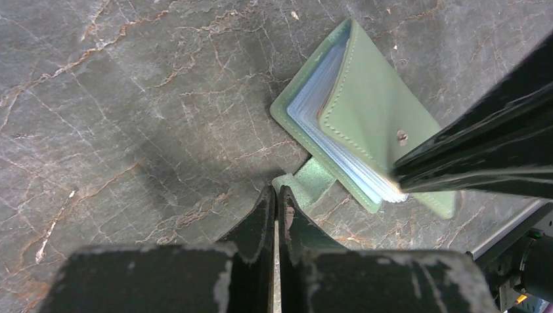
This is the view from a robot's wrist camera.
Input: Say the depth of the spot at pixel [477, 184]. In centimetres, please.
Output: 11.7 centimetres
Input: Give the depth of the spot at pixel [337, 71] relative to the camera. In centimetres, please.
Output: 15.8 centimetres
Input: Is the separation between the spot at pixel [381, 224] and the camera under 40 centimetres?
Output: yes
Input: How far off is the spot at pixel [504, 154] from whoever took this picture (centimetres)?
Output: 9.4 centimetres
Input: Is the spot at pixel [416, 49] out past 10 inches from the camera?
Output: no
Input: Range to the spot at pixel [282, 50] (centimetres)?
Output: 15.8 centimetres
